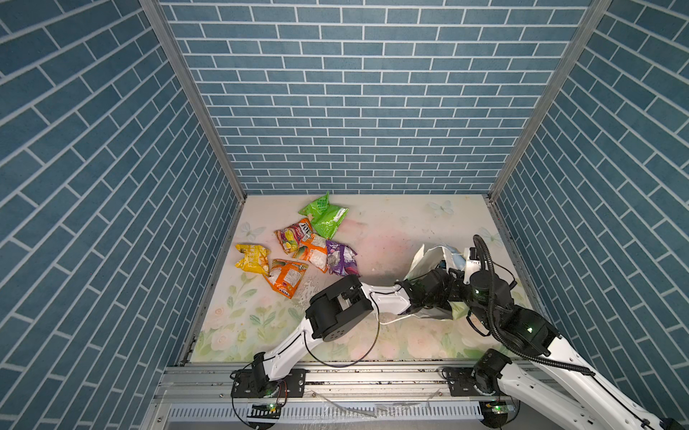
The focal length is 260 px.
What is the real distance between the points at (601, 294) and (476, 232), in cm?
47.9
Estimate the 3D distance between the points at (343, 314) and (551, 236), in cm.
79.2
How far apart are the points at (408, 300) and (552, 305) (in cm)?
58.8
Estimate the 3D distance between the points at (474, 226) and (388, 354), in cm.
65.5
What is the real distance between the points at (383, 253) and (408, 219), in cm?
21.7
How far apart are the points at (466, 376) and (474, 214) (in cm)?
67.4
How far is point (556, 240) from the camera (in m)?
0.883
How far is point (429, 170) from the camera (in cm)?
118.2
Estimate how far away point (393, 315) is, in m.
0.889
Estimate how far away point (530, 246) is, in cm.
102.1
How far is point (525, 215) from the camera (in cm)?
105.5
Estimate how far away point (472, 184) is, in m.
1.252
